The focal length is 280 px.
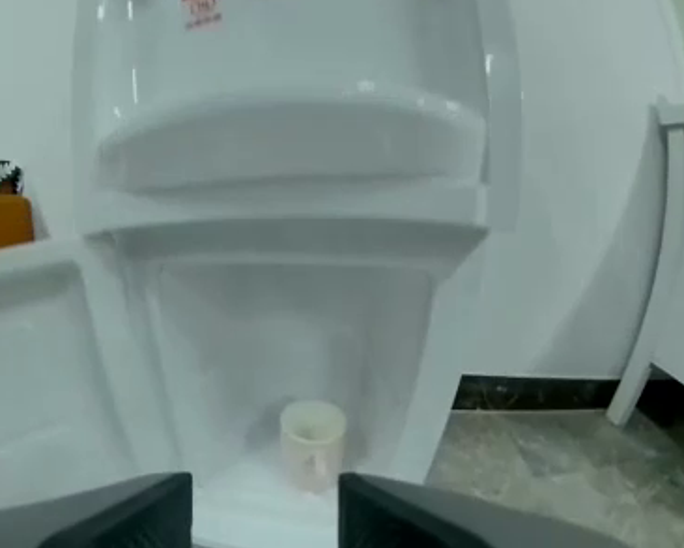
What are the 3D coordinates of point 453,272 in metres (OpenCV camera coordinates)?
(0.079, -0.003, 0.208)

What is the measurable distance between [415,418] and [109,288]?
0.287 m

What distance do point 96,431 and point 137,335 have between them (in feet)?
0.349

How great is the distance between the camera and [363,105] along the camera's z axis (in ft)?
0.416

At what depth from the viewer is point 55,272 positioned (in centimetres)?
14.3

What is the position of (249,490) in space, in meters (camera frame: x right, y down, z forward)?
(-0.107, 0.282, 0.285)

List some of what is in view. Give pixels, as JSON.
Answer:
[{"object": "small pale paper cup", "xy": [311, 440]}, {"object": "white water dispenser", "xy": [290, 139]}]

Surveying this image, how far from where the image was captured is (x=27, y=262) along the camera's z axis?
12.5 centimetres

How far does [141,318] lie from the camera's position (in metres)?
0.200

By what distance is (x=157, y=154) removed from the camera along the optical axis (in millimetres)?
129

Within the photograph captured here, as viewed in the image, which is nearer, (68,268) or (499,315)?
(68,268)

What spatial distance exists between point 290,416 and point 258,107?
328mm

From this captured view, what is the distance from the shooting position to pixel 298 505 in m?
0.281

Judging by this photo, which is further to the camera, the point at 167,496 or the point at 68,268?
the point at 68,268

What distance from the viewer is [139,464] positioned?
20.1 centimetres

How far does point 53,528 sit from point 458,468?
59.8 centimetres

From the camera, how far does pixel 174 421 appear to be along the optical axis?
0.766ft

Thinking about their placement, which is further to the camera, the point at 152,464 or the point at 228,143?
the point at 152,464
